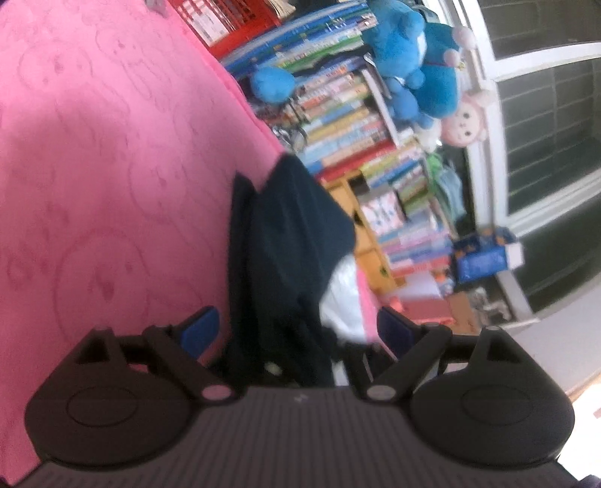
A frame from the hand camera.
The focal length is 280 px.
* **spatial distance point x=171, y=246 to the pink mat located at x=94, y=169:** 78 mm
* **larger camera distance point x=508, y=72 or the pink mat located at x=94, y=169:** point x=508, y=72
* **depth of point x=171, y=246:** 185 mm
